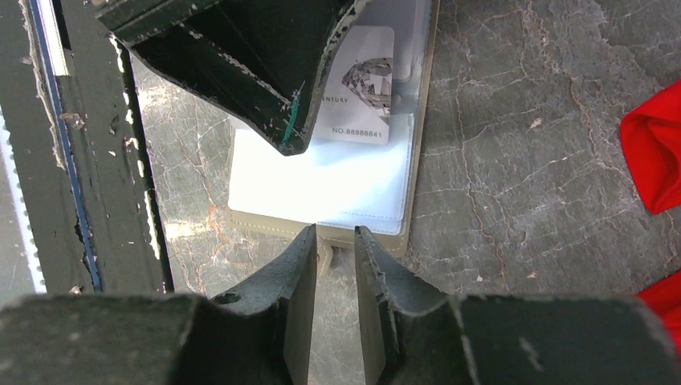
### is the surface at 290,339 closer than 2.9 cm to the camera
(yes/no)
no

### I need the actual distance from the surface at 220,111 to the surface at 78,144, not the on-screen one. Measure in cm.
About 11.8 cm.

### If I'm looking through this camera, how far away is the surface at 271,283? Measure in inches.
Depth: 3.3 in.

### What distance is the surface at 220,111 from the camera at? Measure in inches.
The surface at 220,111 sits about 8.0 in away.

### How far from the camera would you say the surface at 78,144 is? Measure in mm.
Roughly 240 mm.

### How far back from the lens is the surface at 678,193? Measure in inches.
5.5 in or so.

